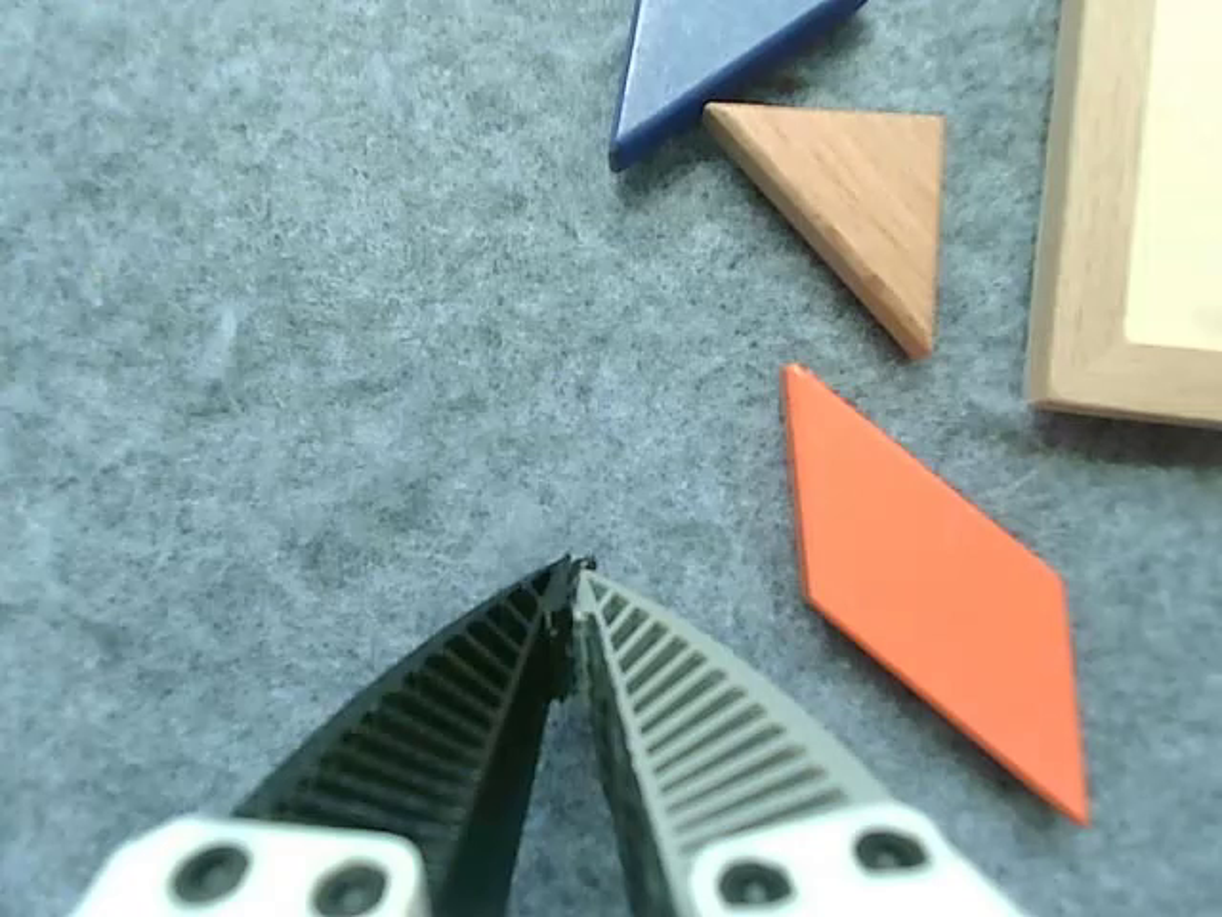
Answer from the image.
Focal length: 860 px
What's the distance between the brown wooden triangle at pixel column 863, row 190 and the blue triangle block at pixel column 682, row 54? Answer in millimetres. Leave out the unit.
33

